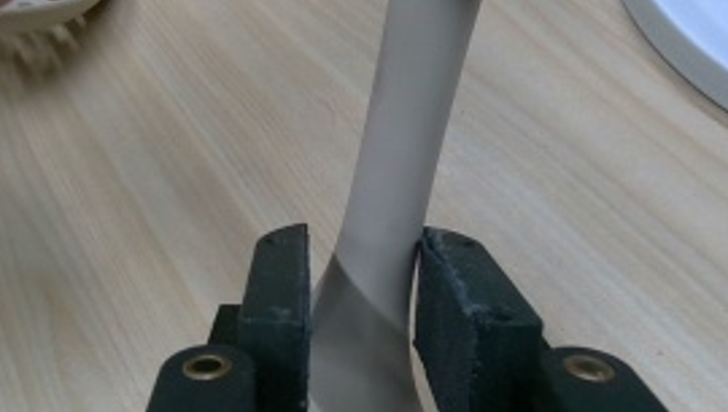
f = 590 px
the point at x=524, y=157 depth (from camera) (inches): 7.3
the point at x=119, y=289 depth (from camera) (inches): 6.9
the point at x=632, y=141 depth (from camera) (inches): 7.3
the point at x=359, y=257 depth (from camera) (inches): 4.1
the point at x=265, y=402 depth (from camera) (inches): 2.9
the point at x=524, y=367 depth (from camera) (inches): 3.0
